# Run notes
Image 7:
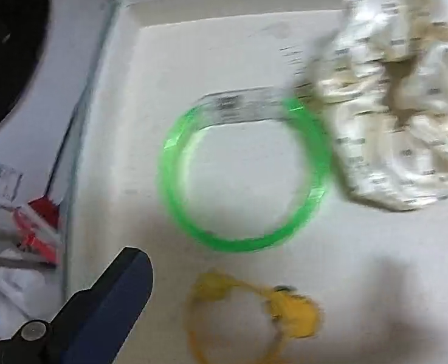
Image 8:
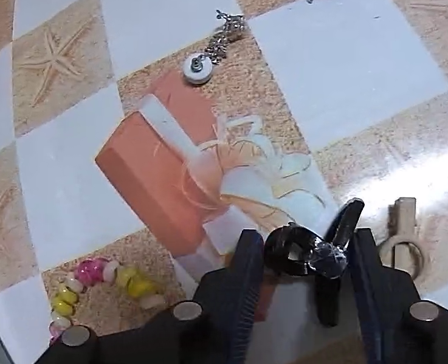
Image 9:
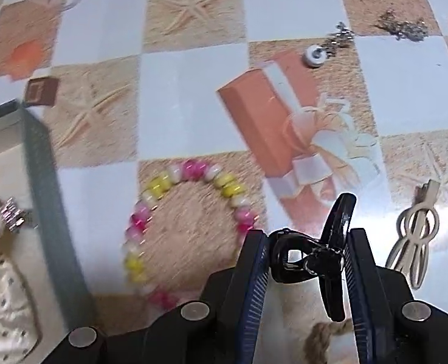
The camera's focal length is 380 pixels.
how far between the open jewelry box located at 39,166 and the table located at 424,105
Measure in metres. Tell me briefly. I'd say 0.210 metres.
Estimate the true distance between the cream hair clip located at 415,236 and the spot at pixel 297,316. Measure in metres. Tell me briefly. ~0.072 metres
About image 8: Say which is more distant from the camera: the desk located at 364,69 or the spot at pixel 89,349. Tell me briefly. The desk located at 364,69, by depth.
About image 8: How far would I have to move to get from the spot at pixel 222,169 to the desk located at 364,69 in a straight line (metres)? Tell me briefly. About 0.068 metres, straight-line.
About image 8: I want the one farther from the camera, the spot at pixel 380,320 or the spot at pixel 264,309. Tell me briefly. The spot at pixel 264,309 is farther.
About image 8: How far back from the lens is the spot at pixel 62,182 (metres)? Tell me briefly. Somewhere near 0.158 metres.
